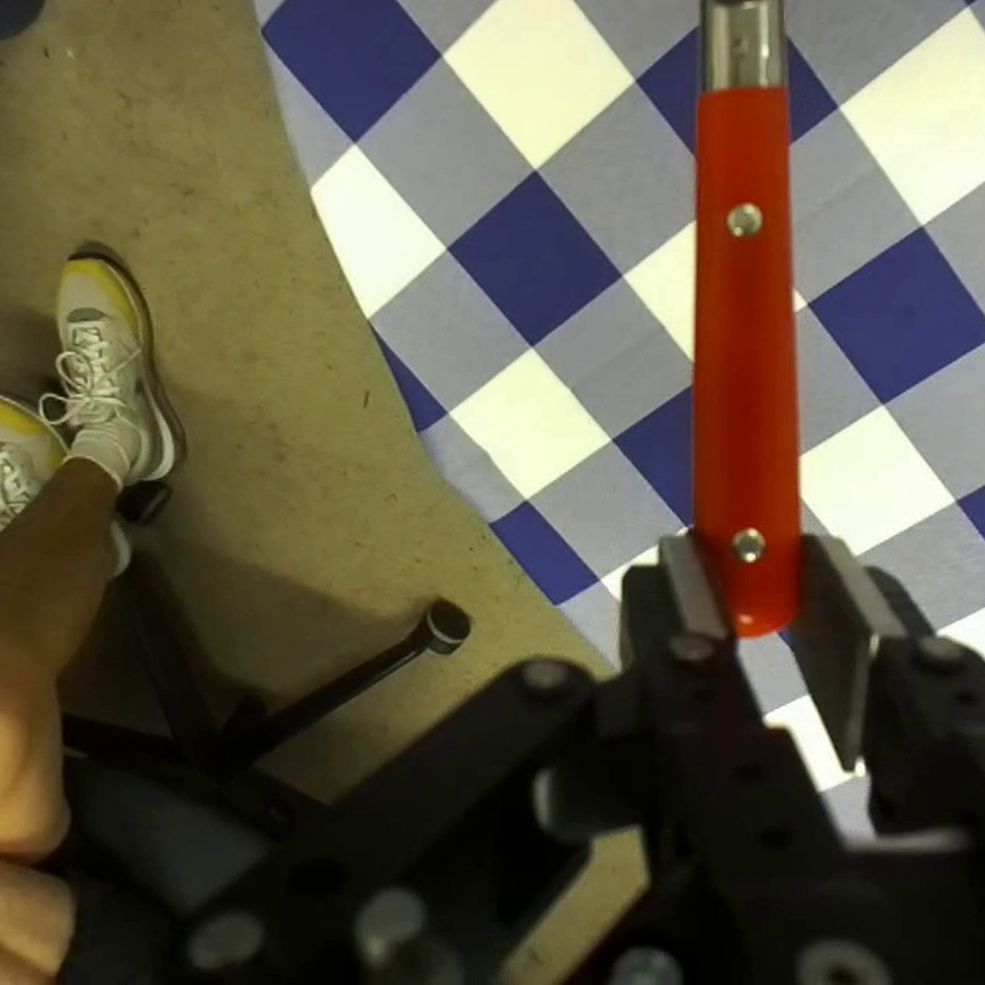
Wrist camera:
I'd like to know the width of the handle. Answer in cm.
Around 1.6 cm.
If I'm looking through this camera, how far away is the handle, in cm?
Around 16.4 cm.
What's the real length of the handle, longest dimension, in cm?
Around 9.0 cm.
